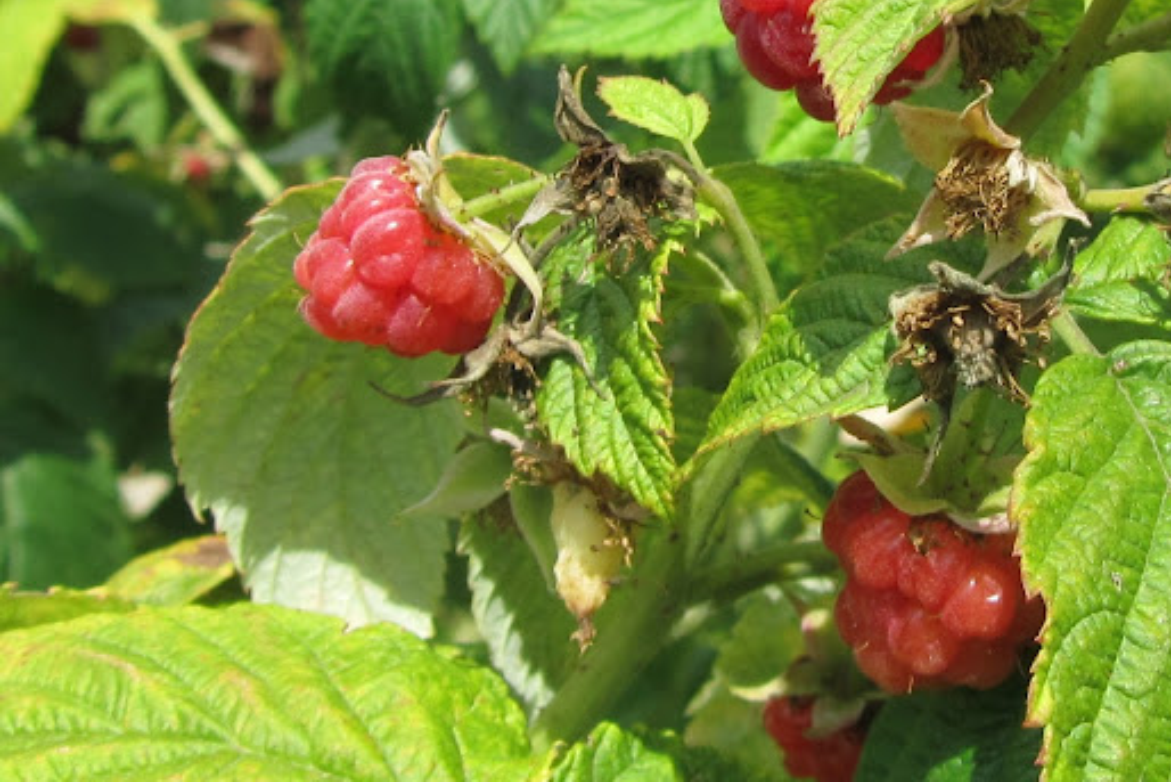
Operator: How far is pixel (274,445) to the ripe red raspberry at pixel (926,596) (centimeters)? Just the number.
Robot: 7.2
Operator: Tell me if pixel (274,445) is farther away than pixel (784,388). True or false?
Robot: True
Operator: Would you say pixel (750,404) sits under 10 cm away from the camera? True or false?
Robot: False
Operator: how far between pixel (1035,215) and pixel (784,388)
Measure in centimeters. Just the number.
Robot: 2.5
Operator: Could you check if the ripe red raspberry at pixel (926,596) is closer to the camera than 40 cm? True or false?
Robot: True
